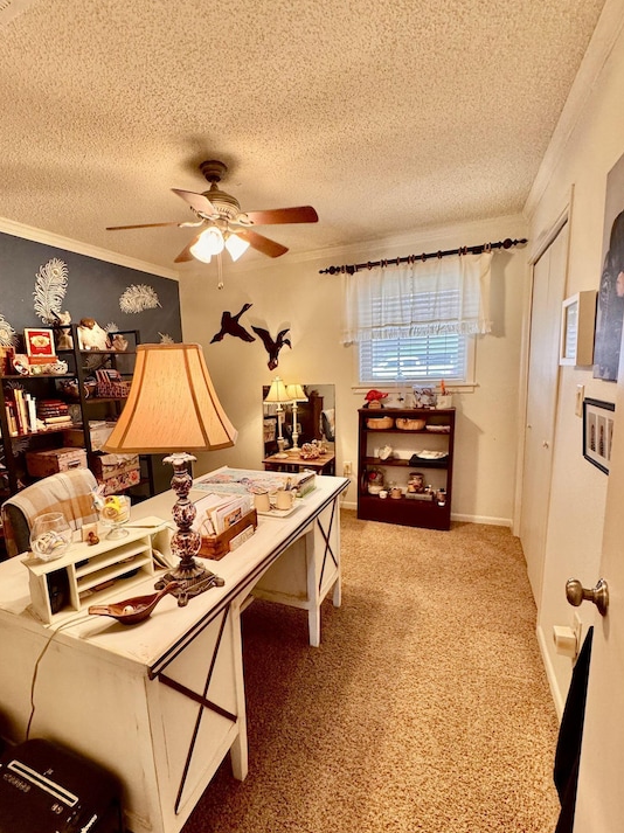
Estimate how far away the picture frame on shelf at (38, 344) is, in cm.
298.1
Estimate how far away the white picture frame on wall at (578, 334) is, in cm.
144.3
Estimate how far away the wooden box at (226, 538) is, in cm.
143.2
